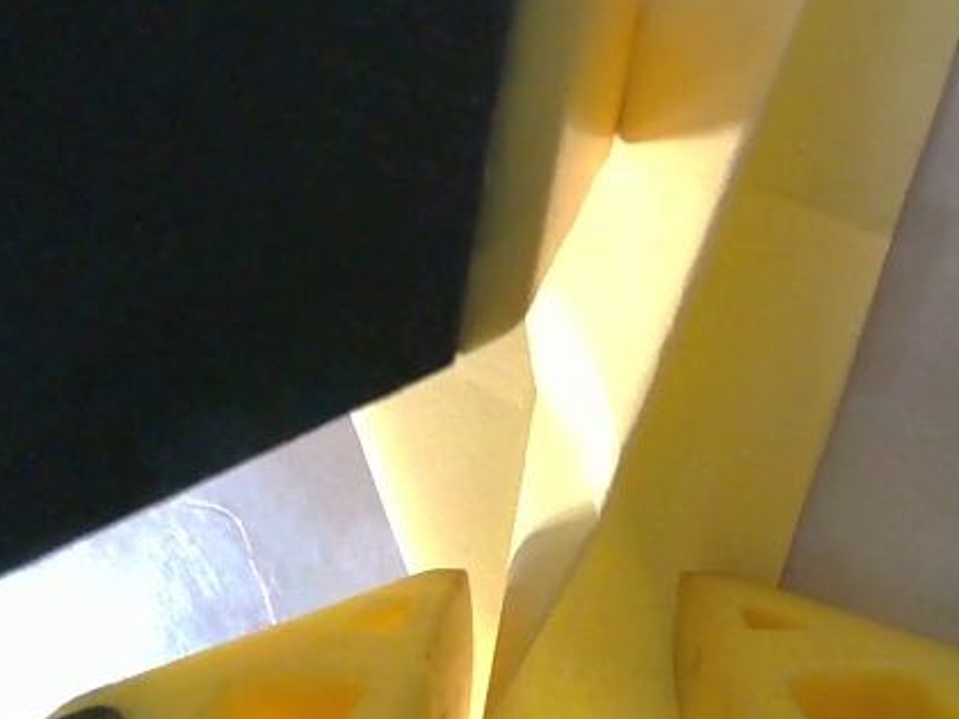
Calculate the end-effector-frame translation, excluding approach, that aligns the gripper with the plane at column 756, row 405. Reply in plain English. Move 1.7 cm to the right and 2.3 cm up to align with the plane at column 756, row 405.
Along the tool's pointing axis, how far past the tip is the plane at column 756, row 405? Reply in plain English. Around 0.5 cm forward.
